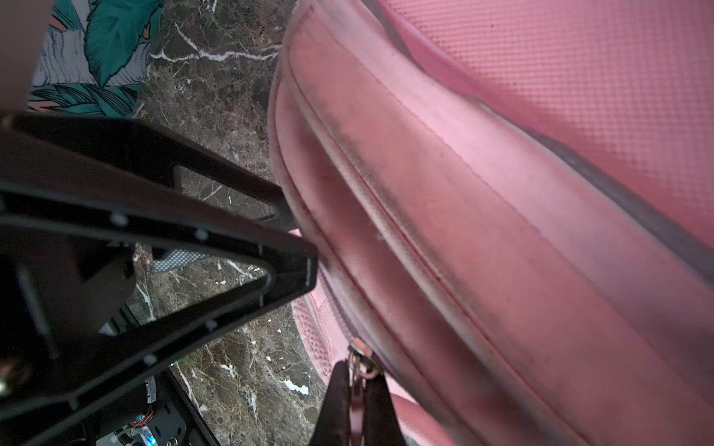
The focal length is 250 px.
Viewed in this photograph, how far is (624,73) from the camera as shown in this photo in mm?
65

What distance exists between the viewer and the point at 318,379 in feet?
0.812

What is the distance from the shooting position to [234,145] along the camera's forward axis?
0.311m

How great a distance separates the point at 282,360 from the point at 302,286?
230 mm

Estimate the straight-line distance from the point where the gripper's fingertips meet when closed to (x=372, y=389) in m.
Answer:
0.022

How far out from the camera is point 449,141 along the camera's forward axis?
0.073 meters

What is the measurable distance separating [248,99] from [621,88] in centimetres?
32.7

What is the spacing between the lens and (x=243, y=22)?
0.308 metres

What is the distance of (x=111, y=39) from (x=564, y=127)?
0.614 m

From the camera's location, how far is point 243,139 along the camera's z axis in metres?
0.303

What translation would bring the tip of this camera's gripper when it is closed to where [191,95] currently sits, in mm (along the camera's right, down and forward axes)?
(-228, -229, 257)

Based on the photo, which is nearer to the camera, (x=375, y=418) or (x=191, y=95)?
(x=375, y=418)

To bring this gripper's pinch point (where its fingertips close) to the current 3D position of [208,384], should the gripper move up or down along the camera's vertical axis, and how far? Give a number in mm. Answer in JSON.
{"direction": "down", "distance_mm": 133}

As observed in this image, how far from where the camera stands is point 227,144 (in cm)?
31.6

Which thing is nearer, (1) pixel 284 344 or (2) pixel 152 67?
(1) pixel 284 344

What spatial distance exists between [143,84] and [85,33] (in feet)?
0.285

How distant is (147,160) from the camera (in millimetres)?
109

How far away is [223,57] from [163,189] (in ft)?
1.159

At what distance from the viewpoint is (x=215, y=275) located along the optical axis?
0.318 metres

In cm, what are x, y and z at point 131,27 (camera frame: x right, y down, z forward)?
(-36.7, -31.4, 41.1)

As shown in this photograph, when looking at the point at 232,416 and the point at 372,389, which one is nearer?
the point at 372,389

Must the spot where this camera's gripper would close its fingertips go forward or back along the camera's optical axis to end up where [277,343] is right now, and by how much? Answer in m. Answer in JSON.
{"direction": "forward", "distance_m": 0.178}

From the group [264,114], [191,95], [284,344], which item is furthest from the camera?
[191,95]

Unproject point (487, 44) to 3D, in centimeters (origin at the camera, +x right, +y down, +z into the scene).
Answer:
(4.1, -5.4, 7.8)

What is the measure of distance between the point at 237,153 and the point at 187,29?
8.33 inches

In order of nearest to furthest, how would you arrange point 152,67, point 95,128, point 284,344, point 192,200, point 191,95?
point 192,200
point 95,128
point 284,344
point 191,95
point 152,67

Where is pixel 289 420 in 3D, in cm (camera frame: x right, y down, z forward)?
(-6.8, 18.5, 26.2)
